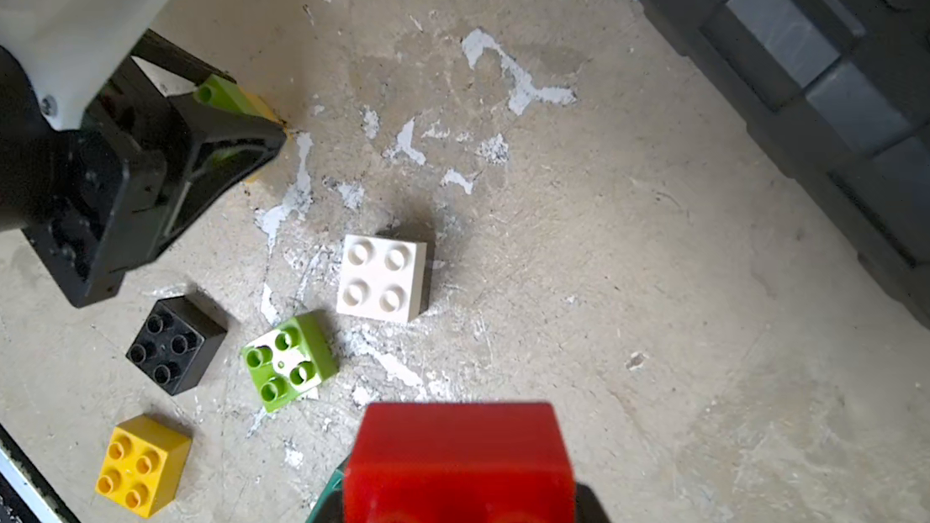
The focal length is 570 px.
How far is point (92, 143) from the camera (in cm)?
17.8
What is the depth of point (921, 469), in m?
0.235
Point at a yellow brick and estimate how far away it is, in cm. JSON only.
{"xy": [144, 463], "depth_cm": 27.4}
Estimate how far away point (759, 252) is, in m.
0.250
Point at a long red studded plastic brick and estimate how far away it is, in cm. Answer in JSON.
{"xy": [457, 481], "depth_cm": 7.7}
